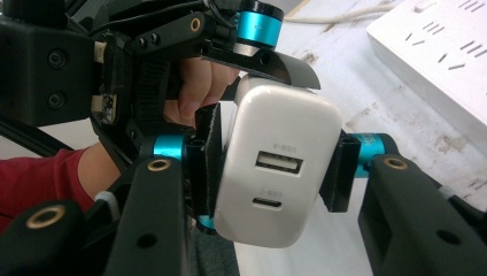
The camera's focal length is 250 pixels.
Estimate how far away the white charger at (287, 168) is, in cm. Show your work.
Real size ≈ 3.4 cm
Edge pixels: (227, 154), (323, 177)
Size in pixels = √((323 − 227)² + (177 − 154)²) = 99 px
Depth = focal length × real size / size in pixels = 250 × 3.4 / 99 = 8.6 cm
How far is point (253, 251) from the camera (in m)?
0.201
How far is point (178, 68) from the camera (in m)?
0.157
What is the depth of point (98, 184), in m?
0.296
